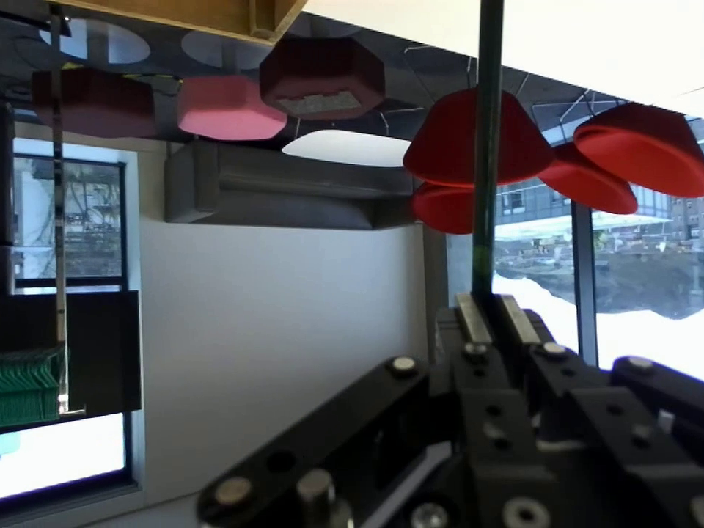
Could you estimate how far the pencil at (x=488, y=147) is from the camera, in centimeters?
roughly 16.4 cm
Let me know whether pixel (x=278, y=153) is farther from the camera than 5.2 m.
no
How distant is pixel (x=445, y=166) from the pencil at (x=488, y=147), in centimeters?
roughly 204.3 cm
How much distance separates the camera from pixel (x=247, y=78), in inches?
roughly 89.8 in
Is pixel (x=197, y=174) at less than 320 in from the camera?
yes
